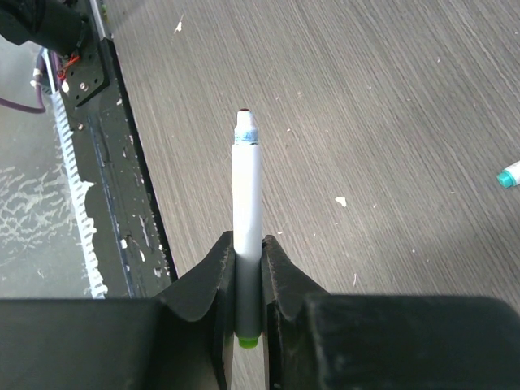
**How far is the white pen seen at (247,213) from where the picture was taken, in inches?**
about 4.3 in

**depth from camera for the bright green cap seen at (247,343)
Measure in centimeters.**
about 11.5 cm

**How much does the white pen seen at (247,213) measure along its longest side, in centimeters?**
about 7.7 cm

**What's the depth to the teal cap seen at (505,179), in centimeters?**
about 23.2 cm

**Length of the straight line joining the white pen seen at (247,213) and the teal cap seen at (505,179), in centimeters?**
about 21.0 cm

